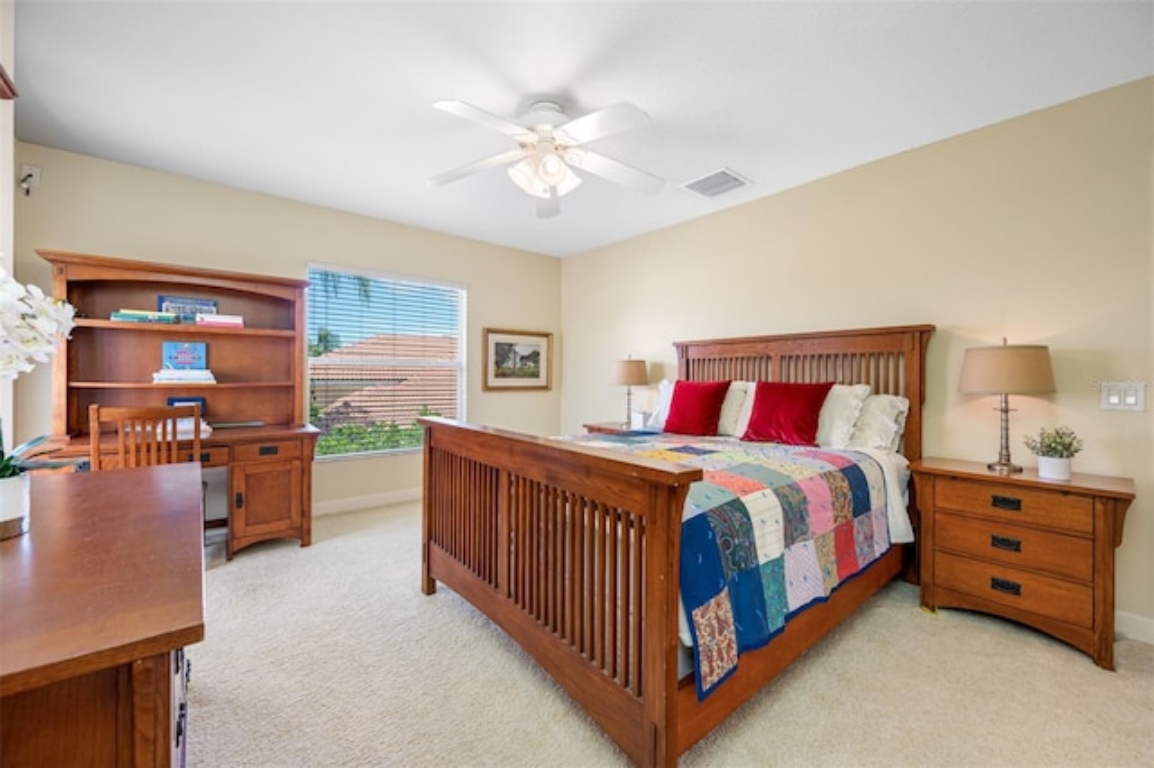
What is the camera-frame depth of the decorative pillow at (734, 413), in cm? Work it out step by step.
Opposite edges: (740, 380), (731, 437)
True size parallel to the image plane ≈ 40.2 cm
Size in pixels = √((740 − 731)² + (437 − 380)²) = 58 px
Focal length ≈ 490 px
Distance from the camera = focal length × true size ÷ size in pixels = 490 × 40.2 ÷ 58 = 339.6 cm
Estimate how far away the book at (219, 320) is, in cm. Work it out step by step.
Opposite edges: (194, 319), (244, 321)
True size parallel to the image plane ≈ 33.6 cm
Size in pixels = √((244 − 194)² + (321 − 319)²) = 50 px
Distance from the camera = focal length × true size ÷ size in pixels = 490 × 33.6 ÷ 50 = 329.3 cm
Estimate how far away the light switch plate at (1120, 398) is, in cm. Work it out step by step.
Opposite edges: (1099, 395), (1146, 395)
True size parallel to the image plane ≈ 22.1 cm
Size in pixels = 1146 − 1099 = 47 px
Distance from the camera = focal length × true size ÷ size in pixels = 490 × 22.1 ÷ 47 = 230.4 cm
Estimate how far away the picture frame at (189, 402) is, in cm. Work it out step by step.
Opposite edges: (166, 399), (206, 412)
True size parallel to the image plane ≈ 29.0 cm
Size in pixels = √((206 − 166)² + (412 − 399)²) = 42 px
Distance from the camera = focal length × true size ÷ size in pixels = 490 × 29.0 ÷ 42 = 338.3 cm
